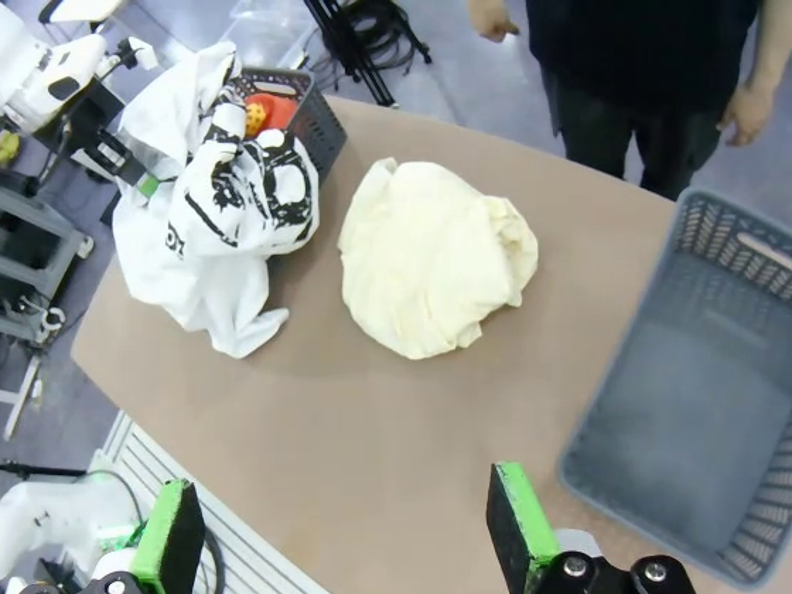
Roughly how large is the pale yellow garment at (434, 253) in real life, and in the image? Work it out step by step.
True span ≈ 20.5 cm
Edges: (387, 347), (469, 187)
Apparent span = √((469 - 387)² + (347 - 187)²) = 180 px
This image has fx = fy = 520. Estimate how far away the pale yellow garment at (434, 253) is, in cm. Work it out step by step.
Distance from the camera = focal length × true span / apparent span = 520 × 20.5 / 180 = 59.2 cm
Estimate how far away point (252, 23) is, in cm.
202.5
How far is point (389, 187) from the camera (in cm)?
57.4
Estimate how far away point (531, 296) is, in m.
0.56
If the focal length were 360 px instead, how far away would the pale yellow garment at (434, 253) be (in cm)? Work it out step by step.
Distance from the camera = focal length × true span / apparent span = 360 × 20.5 / 180 = 41.0 cm
